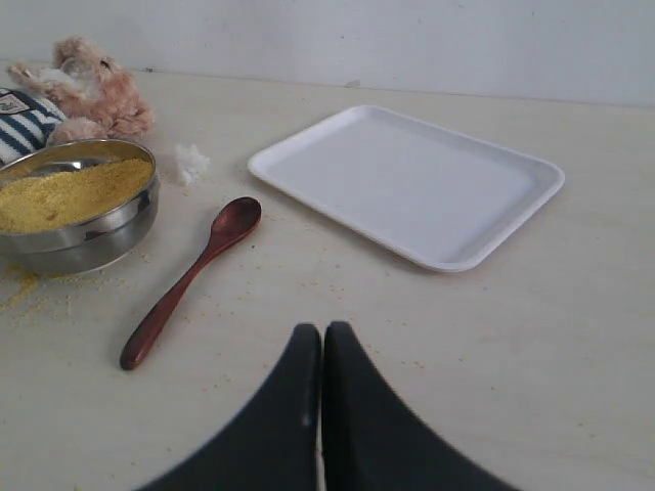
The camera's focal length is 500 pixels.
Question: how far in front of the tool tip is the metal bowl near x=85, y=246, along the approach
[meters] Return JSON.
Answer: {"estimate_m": 0.236}

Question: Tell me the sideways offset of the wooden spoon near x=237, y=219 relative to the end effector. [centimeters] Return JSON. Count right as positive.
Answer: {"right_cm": -7.3}

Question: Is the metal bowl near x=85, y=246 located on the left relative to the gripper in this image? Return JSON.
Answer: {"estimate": true}

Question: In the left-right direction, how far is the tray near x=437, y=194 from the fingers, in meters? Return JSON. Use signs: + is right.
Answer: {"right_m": 0.108}

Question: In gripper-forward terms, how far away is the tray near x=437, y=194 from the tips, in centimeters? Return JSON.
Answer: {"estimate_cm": 34.1}

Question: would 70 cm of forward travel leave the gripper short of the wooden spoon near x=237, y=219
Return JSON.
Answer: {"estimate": false}

